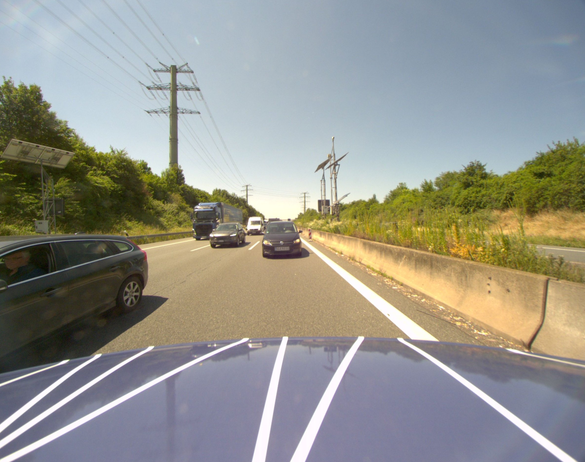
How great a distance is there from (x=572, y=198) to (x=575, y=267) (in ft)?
72.4

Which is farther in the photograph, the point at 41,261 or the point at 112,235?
the point at 112,235

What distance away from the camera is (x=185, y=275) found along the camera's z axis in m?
7.43

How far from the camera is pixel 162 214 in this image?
34515 mm

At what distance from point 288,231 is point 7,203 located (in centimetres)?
1909

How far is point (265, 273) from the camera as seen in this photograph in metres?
7.49

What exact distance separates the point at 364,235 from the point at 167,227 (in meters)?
29.2

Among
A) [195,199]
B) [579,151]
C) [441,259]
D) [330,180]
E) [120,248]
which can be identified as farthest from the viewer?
[195,199]

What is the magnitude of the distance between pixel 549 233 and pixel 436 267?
27.0 m

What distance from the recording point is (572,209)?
22.4m

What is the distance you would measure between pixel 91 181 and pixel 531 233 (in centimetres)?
4201

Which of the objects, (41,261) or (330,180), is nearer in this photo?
(41,261)

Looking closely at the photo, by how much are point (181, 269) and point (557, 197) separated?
1376 inches

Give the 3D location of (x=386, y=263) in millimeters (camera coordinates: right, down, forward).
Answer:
(2526, 868, 6177)

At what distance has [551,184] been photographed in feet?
77.9

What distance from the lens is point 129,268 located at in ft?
13.1

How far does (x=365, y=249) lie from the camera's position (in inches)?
305

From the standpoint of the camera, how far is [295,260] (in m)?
9.68

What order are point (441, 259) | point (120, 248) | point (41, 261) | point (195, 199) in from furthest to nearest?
point (195, 199) > point (441, 259) > point (120, 248) > point (41, 261)

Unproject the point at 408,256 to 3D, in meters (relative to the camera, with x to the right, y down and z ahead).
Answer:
(2.70, 0.60, 5.35)

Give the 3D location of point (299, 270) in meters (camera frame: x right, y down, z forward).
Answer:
(0.22, 1.36, 7.72)

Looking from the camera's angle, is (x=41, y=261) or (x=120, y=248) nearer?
(x=41, y=261)

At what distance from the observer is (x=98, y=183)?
22.6m
